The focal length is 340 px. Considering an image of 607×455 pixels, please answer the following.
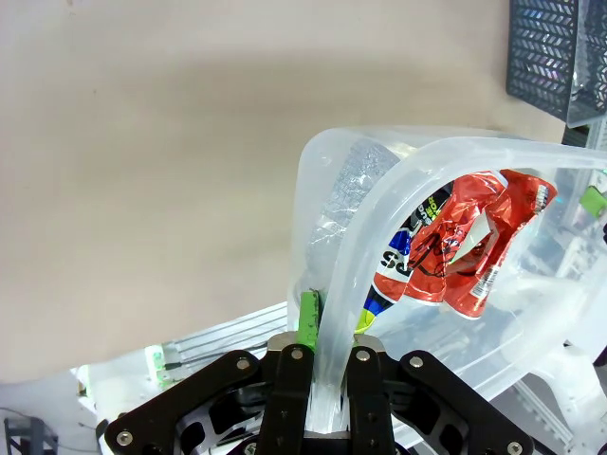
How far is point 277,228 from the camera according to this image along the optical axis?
0.42m

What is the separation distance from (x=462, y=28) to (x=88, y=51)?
44.0cm

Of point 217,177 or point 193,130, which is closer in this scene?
point 193,130

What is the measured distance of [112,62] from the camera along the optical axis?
245 mm

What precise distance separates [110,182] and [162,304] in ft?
0.58

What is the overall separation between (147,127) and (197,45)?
0.294 ft

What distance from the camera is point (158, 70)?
0.27m

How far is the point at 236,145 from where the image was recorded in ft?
1.12

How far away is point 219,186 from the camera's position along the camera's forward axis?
0.36 meters

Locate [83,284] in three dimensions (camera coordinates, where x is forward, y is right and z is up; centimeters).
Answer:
(34.2, -25.7, -6.1)

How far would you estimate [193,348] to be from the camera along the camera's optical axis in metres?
0.65

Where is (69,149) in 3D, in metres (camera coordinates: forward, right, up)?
(0.266, -0.221, 0.079)

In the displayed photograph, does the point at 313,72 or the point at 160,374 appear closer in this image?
the point at 313,72

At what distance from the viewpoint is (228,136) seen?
0.33 meters

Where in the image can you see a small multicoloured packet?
[398,261]

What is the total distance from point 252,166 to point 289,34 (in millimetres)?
145

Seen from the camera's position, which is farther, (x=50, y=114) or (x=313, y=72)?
(x=313, y=72)

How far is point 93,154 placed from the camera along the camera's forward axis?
28.0 centimetres
